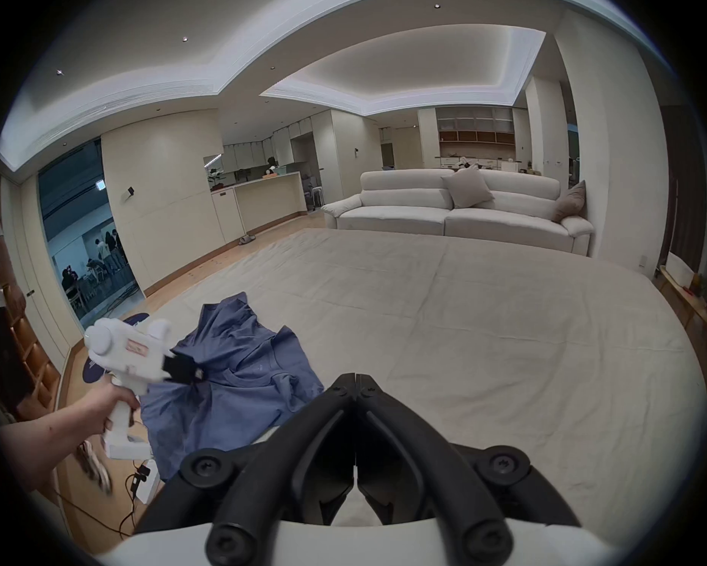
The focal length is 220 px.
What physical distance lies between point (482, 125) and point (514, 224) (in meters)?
4.486

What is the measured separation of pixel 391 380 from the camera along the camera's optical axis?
1.063ft

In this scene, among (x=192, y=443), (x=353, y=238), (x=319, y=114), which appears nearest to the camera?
(x=192, y=443)

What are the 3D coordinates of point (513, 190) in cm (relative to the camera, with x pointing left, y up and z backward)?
(-162.4, 94.1, -167.3)

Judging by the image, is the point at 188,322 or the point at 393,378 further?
the point at 188,322

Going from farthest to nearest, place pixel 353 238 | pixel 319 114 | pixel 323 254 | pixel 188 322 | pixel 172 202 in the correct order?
pixel 319 114, pixel 172 202, pixel 353 238, pixel 323 254, pixel 188 322

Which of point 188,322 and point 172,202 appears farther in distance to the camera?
point 172,202

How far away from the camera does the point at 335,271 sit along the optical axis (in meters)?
0.701

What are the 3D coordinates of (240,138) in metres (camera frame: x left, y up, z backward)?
(3.043, 3.899, -4.459)

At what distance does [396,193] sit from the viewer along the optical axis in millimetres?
2346

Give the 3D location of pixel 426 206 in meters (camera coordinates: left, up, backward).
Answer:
(-0.795, 0.840, -2.189)

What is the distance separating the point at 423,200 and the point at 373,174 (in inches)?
29.46

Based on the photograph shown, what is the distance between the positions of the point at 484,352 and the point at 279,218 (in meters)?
4.446

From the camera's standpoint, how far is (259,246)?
2950 millimetres

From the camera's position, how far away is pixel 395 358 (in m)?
0.364

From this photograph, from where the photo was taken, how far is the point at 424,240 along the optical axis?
878 millimetres

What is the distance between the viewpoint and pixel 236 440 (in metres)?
0.242

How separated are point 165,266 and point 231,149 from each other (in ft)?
14.313

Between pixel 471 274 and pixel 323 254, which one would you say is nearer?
pixel 471 274

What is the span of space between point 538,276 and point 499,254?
187 mm

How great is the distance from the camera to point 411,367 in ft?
1.114

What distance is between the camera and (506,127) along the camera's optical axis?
338.7cm

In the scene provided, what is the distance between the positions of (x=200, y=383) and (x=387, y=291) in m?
0.490
